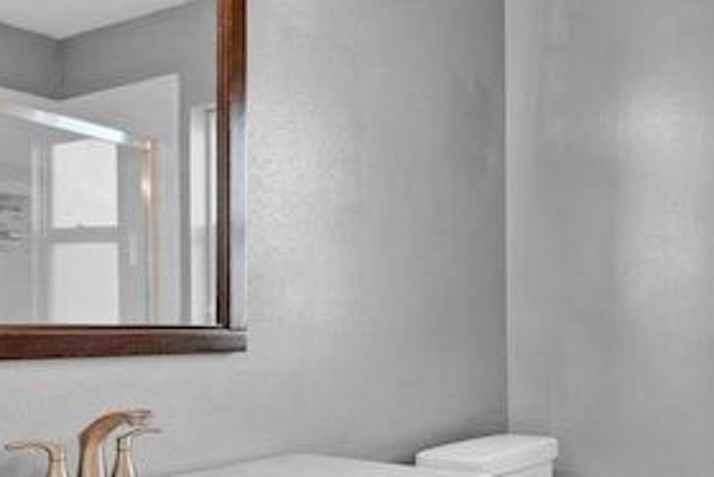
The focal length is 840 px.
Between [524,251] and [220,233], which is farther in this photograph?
[524,251]

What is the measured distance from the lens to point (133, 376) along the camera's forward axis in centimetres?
161

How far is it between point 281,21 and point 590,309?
1154 mm

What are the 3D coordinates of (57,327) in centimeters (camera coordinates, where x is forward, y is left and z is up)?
(151, 48, -15)

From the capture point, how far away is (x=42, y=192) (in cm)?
153

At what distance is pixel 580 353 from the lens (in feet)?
7.86

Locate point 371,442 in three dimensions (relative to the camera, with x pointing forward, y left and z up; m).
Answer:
(2.04, -0.04, -0.50)

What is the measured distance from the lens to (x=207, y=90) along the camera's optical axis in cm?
177

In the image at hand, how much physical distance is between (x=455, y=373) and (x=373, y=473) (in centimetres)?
80

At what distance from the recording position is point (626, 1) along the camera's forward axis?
2.40m

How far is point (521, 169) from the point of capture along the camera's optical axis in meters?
2.58

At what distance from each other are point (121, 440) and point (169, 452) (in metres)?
0.18

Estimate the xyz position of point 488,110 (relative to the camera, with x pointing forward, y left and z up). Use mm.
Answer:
(2557, -403, 382)

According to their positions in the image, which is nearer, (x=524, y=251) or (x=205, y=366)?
(x=205, y=366)

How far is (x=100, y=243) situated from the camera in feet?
5.28

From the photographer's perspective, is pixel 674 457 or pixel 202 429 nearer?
pixel 202 429

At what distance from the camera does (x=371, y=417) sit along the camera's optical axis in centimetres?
205

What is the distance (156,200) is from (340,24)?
26.1 inches

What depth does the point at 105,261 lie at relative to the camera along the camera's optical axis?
161 cm

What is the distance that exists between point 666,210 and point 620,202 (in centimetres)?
14

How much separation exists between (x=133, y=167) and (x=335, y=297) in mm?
541
